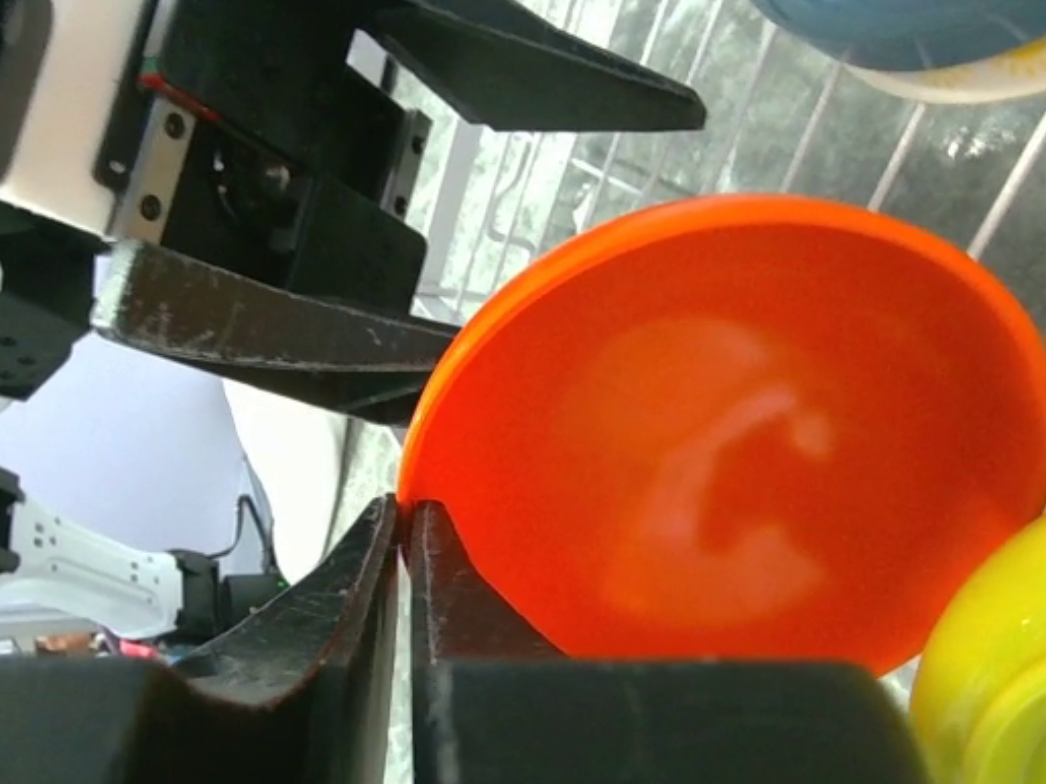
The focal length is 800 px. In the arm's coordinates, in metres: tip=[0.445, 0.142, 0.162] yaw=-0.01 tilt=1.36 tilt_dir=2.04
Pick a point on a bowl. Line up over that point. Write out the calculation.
Bowl: at (742, 429)
Going straight down, the gripper lands at: (578, 519)
Gap right in the image ≈ 0.023 m
Gap up in the image ≈ 0.017 m
Image right, in the arm's axes = (cos(yaw), sin(yaw)) = (cos(-0.01), sin(-0.01)) = (1.000, -0.010)
Image up, in the arm's axes = (-sin(yaw), cos(yaw)) = (0.010, 1.000)
Move = gap right · image right + gap up · image up = 0.023 · (1.000, -0.010) + 0.017 · (0.010, 1.000) = (0.023, 0.017) m
New position = tip + move = (0.445, 0.142) + (0.023, 0.017) = (0.468, 0.159) m
Length of the move = √(0.023² + 0.017²) = 0.029 m
Lined up already (within 0.02 m)? 0.029 ≥ 0.02, so no
